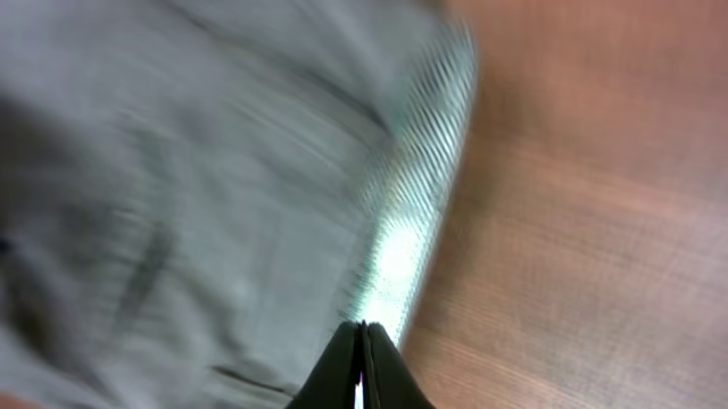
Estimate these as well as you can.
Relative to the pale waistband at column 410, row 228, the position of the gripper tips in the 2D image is lower.
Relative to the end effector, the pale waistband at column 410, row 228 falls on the right.
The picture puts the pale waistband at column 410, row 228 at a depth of 17.4 centimetres.
